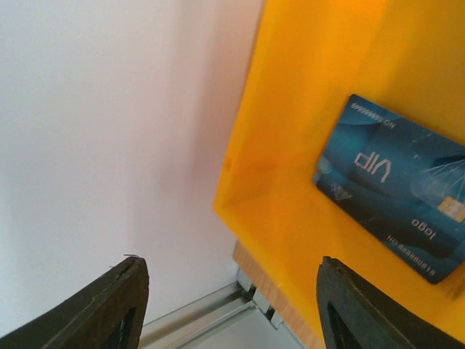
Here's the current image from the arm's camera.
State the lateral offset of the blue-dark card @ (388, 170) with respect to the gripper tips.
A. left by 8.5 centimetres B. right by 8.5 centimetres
B
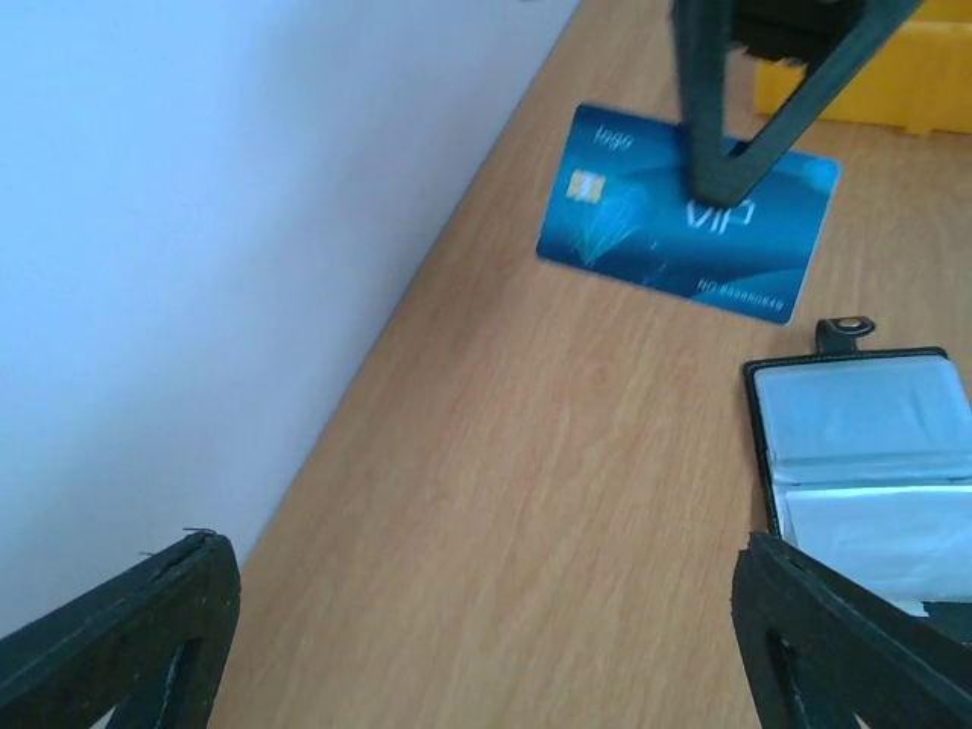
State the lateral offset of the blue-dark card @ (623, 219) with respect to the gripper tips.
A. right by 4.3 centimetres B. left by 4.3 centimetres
A
